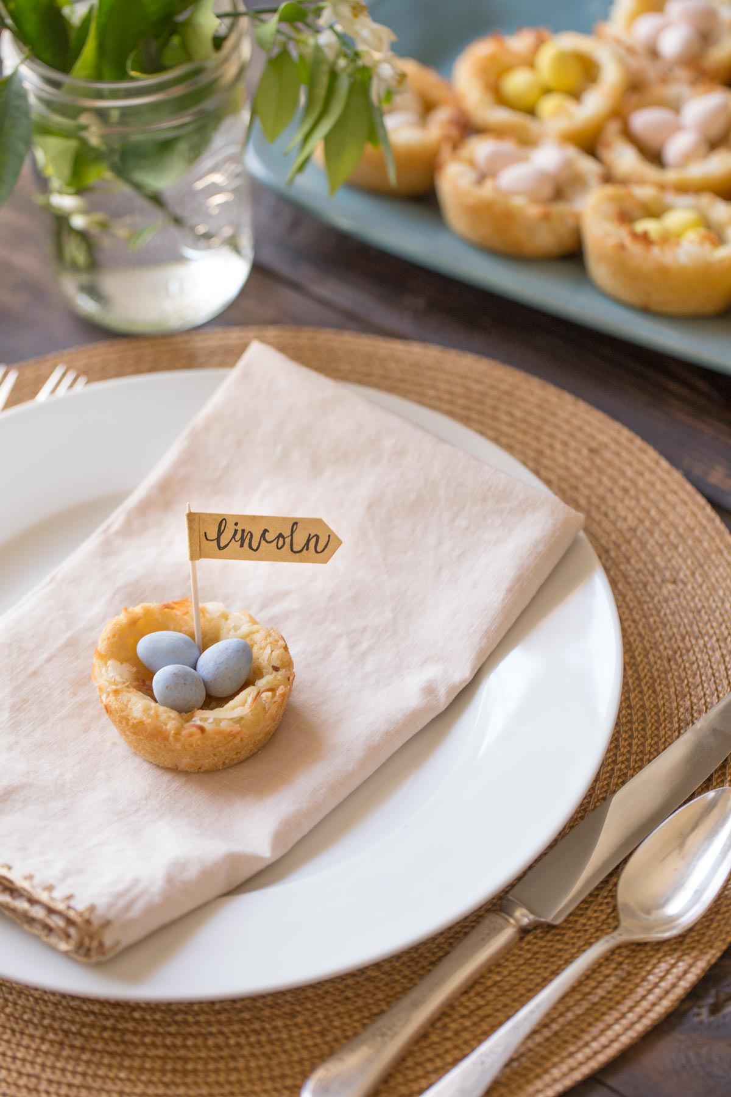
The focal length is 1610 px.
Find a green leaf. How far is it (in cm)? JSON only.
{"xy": [348, 136], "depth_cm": 67.3}
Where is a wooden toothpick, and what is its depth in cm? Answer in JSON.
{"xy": [195, 600], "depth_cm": 55.9}
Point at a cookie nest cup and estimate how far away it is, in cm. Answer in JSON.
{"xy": [201, 724], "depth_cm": 53.5}
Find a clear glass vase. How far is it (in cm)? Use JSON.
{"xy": [146, 190], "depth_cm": 69.3}
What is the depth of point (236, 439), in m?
0.639
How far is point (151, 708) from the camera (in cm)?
53.9
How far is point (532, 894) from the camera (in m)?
0.532
